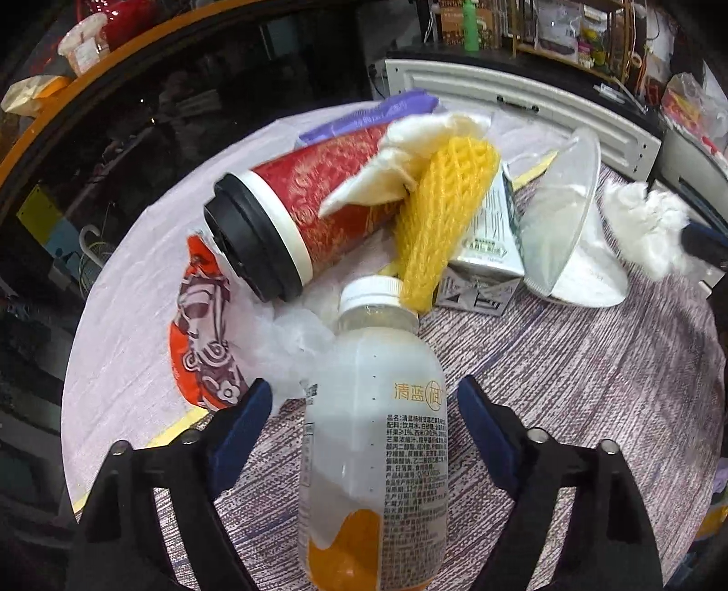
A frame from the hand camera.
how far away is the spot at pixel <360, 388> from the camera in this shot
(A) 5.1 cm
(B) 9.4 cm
B
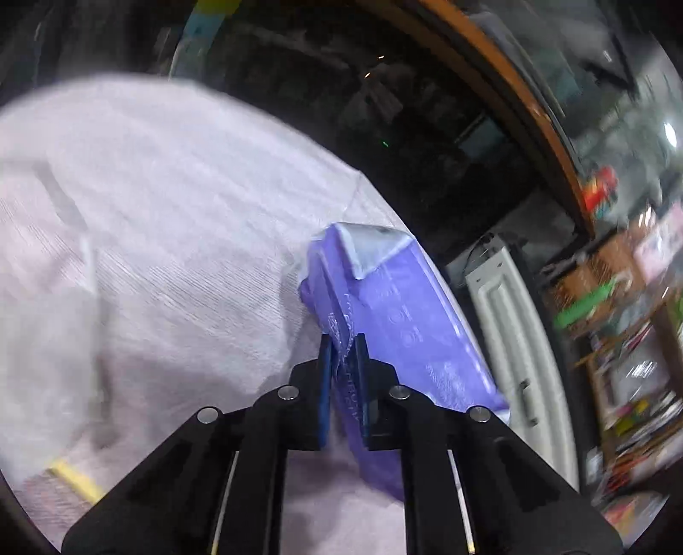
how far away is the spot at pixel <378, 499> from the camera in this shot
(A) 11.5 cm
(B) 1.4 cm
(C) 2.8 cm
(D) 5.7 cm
A
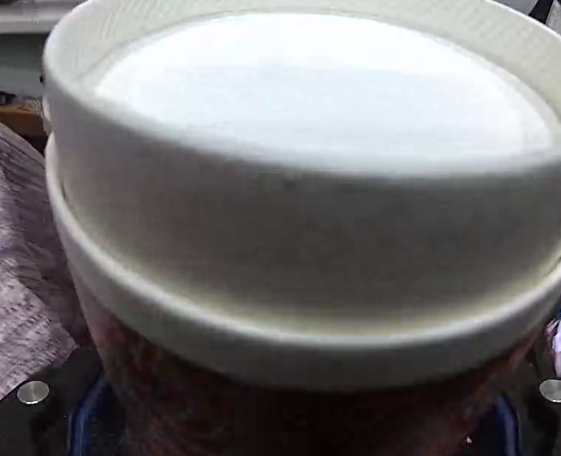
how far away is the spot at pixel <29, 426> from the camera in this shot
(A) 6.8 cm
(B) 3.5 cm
A
